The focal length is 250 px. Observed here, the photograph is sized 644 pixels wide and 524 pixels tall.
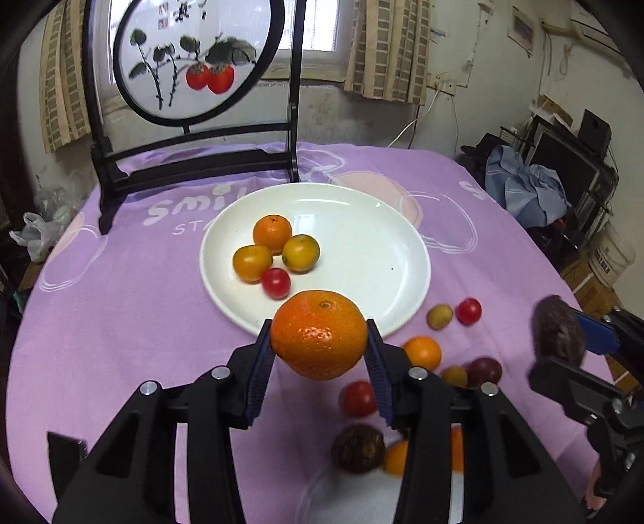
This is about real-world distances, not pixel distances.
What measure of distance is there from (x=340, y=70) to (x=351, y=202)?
2.611 ft

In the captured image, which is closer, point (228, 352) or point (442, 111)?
point (228, 352)

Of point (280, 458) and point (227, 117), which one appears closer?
point (280, 458)

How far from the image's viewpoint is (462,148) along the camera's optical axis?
3.328 ft

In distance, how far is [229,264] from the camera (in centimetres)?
26.3

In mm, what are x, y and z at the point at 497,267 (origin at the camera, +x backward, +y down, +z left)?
(-303, 2, -270)

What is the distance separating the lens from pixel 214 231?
0.27 metres

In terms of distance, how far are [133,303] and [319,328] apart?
24.7 cm

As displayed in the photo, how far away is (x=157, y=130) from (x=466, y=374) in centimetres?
117.7

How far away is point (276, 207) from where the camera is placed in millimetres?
337

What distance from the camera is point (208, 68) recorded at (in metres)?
0.23

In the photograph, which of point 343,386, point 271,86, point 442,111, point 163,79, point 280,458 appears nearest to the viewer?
point 280,458

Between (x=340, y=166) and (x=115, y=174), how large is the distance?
0.43 meters

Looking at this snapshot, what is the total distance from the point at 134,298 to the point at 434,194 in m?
0.50

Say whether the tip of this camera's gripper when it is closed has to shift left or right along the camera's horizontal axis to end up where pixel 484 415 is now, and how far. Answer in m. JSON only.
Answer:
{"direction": "right", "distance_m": 0.049}

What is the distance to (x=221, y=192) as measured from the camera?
0.37 m

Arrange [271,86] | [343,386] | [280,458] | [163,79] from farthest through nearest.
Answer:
[271,86] > [163,79] > [343,386] > [280,458]

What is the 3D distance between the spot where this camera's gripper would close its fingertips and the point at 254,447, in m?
0.12

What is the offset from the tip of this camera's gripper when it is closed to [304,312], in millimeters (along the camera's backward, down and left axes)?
(32, -16, 5)

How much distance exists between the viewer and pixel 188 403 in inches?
2.50

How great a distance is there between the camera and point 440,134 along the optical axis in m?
1.02

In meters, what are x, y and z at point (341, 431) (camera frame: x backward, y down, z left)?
(-0.167, 0.133, -0.018)

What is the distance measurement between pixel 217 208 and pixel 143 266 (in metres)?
0.14

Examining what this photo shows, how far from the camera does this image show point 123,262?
25.9 centimetres

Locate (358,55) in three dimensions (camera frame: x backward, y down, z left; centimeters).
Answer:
(-62.4, -72.9, -13.8)

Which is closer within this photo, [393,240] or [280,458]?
[280,458]

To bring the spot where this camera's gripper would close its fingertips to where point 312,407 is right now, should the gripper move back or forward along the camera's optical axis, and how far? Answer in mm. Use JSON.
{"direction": "forward", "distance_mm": 49}
